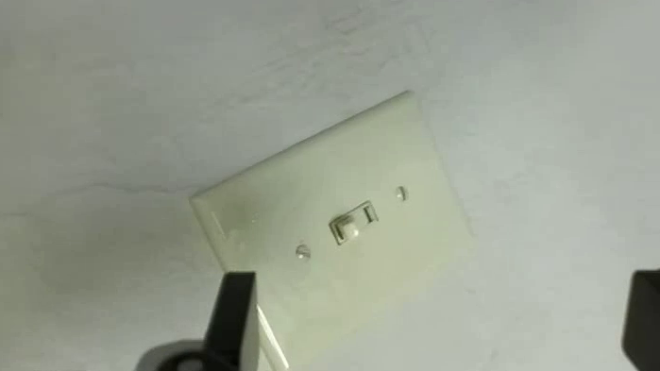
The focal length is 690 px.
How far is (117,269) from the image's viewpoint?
246 mm

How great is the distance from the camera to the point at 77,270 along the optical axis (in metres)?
0.24

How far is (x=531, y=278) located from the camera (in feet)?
1.20

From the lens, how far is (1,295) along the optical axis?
0.736 feet

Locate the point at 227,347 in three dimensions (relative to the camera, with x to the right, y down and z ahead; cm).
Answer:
(-1.9, 3.0, 12.5)

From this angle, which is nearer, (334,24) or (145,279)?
(145,279)

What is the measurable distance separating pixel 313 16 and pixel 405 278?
0.12 m

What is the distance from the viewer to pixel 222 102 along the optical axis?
0.913ft

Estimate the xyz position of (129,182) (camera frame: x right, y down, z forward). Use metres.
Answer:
(-0.074, -0.001, 0.253)

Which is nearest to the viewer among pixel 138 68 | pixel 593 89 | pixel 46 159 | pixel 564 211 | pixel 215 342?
pixel 215 342

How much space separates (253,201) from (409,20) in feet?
0.41

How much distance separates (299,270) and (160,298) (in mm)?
59

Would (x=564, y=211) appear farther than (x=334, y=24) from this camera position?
Yes

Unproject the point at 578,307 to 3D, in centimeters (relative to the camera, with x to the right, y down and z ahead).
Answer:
(13.6, 6.7, 38.2)

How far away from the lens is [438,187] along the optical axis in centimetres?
33.4

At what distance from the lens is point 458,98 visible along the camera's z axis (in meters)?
0.35

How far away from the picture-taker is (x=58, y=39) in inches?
9.68

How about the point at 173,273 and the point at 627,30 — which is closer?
the point at 173,273

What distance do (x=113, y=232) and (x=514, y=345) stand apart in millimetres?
211

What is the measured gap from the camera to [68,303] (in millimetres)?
235

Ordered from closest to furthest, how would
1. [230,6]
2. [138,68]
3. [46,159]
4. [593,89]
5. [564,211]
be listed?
[46,159]
[138,68]
[230,6]
[564,211]
[593,89]

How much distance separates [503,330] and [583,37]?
18.3cm

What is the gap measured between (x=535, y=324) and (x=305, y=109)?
170mm
